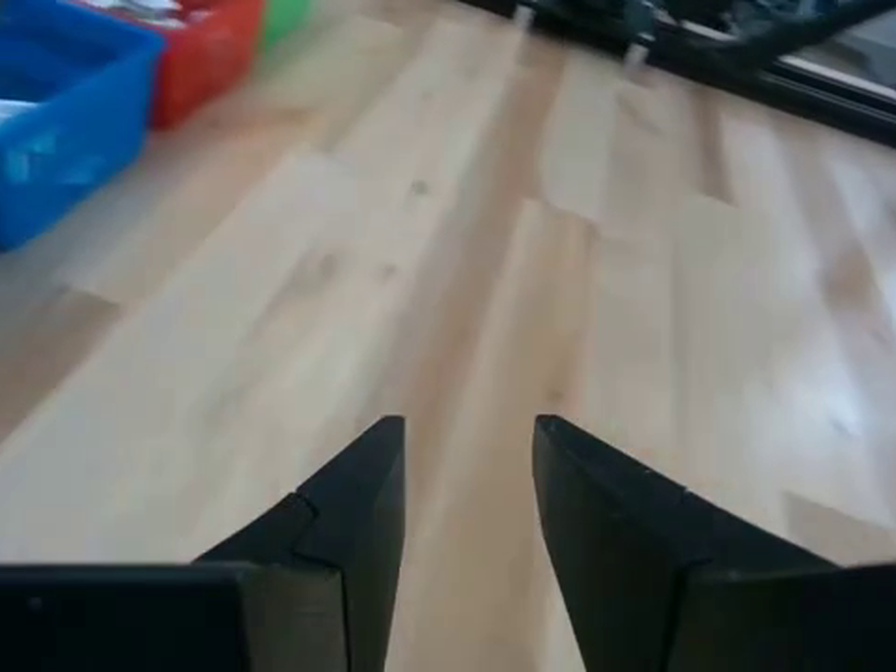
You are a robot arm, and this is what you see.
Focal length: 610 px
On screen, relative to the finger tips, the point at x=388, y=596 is lower.
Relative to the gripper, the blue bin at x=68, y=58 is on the left.
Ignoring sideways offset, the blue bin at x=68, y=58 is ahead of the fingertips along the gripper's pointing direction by 21.0 centimeters.
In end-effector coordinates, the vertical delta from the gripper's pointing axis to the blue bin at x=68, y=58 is 8.4 centimeters up.
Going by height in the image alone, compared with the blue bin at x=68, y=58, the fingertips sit lower.
